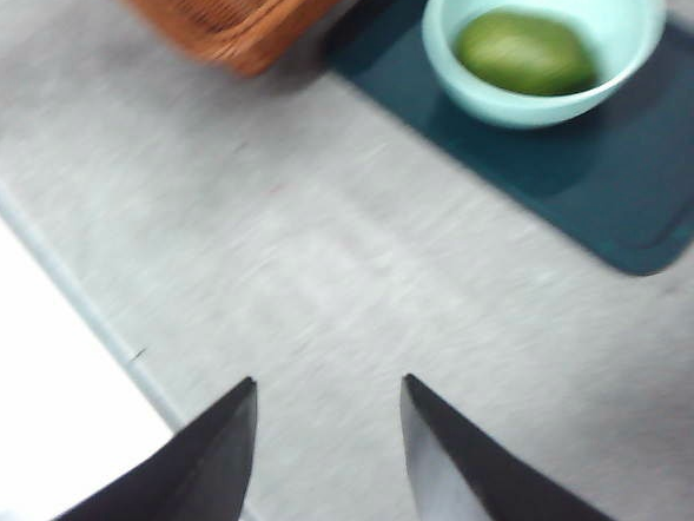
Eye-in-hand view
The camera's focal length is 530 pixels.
the on-screen vertical direction for getting the dark tray at (608, 173) to the avocado is up
The vertical direction in the image that takes the gripper toward the pale teal ceramic bowl at (619, 19) is up.
Side of the dark tray at (608, 173) the gripper is on (as seen in the image): left
